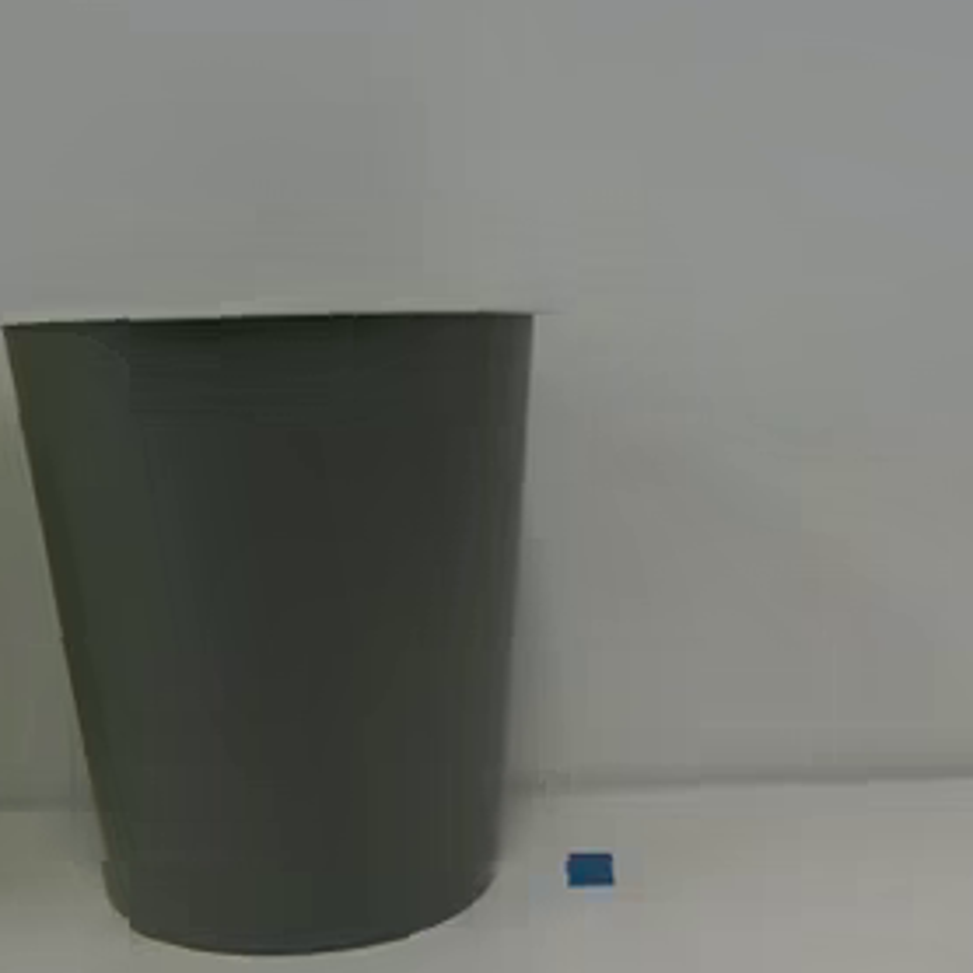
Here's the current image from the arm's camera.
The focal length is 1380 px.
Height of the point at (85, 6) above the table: 36.3 cm.
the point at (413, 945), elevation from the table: 0.0 cm.
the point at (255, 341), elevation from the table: 21.9 cm.
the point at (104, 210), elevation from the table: 27.9 cm.
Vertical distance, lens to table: 21.8 cm.
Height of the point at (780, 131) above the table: 31.0 cm.
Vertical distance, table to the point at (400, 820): 4.8 cm.
